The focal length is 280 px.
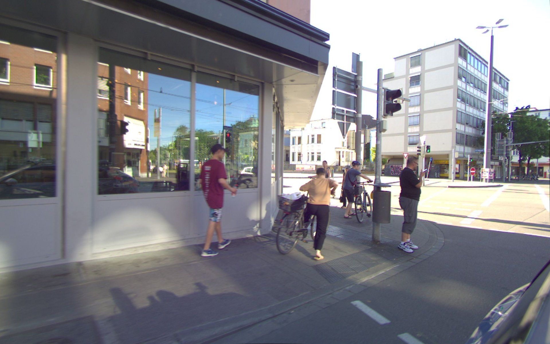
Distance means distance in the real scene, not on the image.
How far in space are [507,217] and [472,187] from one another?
13417 millimetres

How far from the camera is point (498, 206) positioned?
444 inches

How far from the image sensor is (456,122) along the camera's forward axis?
40.9 metres

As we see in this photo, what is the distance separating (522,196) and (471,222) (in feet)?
32.7

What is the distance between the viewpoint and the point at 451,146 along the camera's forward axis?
136ft

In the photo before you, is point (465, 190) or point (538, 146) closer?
point (465, 190)

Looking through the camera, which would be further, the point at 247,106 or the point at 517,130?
the point at 517,130

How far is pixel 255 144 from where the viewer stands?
6095 mm

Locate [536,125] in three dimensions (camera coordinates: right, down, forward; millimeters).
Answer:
(39121, -6173, 41980)

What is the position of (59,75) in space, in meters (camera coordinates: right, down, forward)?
(-2.83, -1.20, 3.79)

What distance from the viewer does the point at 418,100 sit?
45.0m

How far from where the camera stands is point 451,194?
15779mm

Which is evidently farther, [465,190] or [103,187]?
[465,190]

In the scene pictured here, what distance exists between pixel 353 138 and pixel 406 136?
38247 mm

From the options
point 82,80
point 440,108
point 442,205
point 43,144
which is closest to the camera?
point 82,80

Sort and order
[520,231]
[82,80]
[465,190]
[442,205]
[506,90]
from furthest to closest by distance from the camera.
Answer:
[506,90]
[465,190]
[442,205]
[520,231]
[82,80]

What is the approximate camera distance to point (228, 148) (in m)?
4.65

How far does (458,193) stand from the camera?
15.9m

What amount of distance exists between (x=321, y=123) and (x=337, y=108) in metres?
52.2

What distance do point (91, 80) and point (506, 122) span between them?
179 feet

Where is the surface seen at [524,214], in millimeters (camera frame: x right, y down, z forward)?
(8395, 1465, 9446)

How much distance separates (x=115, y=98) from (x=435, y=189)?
1850cm

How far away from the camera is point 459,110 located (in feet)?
134
